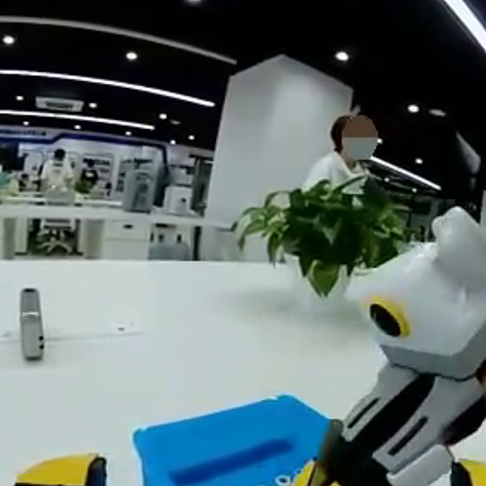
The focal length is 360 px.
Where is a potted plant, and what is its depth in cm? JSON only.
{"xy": [334, 229], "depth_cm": 70.6}
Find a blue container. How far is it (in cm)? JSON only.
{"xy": [206, 461], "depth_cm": 28.6}
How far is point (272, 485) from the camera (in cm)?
28.0
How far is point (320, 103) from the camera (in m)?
3.10
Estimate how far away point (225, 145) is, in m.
3.47
